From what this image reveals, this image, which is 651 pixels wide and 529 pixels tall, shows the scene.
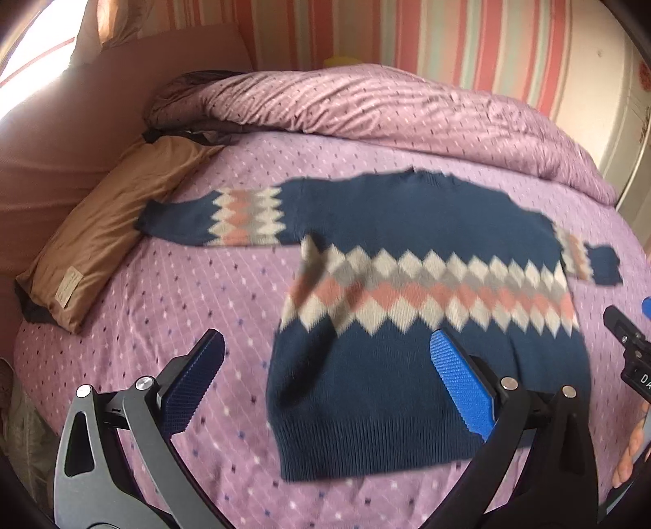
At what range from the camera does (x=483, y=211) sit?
463 millimetres

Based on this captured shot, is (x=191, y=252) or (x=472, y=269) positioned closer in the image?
(x=472, y=269)

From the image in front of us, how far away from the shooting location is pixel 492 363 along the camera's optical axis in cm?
25.9

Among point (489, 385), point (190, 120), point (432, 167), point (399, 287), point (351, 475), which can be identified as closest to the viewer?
point (489, 385)

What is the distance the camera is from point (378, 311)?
0.331 metres

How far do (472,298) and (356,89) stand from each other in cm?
66.6

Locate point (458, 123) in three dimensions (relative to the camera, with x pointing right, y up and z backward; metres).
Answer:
(0.408, 0.417, -0.604)

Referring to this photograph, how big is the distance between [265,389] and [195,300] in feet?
0.597

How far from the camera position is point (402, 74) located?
0.819 metres

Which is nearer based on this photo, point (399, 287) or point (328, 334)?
point (328, 334)

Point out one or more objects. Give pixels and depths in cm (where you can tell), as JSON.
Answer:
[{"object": "pink headboard", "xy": [49, 138]}, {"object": "small navy sweater", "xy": [411, 228], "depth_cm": 44.0}, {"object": "tan pillow", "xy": [101, 232]}]

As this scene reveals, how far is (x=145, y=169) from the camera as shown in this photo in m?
0.543

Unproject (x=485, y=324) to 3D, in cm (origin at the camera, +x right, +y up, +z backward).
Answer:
(23.5, -9.2, -30.6)

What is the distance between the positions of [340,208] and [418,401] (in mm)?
357

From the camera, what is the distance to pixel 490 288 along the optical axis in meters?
0.347

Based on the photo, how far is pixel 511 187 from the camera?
0.559 m

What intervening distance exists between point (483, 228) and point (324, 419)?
0.443m

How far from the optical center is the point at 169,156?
59.3 cm
